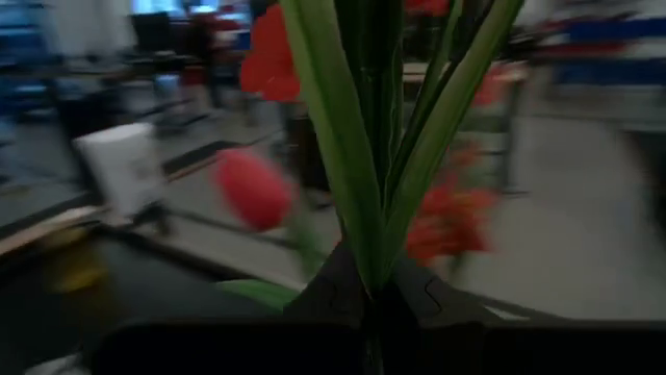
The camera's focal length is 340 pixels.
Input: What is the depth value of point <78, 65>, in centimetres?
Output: 415.1 cm
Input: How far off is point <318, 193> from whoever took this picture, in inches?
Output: 109.2 in
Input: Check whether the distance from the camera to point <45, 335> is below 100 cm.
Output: Yes
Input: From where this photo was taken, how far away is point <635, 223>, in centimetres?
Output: 211.0 cm
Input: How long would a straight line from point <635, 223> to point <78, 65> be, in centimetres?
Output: 574.4 cm
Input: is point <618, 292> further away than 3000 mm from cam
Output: No
